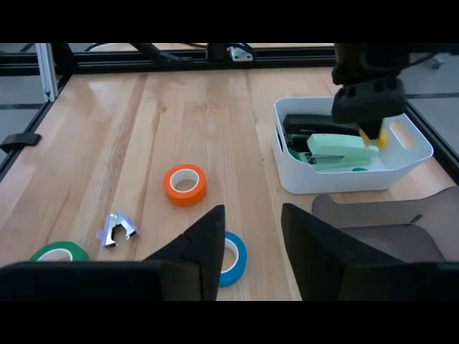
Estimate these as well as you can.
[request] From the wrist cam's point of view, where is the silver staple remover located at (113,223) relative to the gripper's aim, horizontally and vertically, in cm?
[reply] 16.5 cm left and 11.2 cm down should do it.
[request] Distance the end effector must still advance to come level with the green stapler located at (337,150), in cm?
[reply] Close to 24.1 cm.
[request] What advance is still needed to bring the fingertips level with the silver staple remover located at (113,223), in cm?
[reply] The silver staple remover located at (113,223) is 16.5 cm ahead.
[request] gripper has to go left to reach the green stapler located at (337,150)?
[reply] No
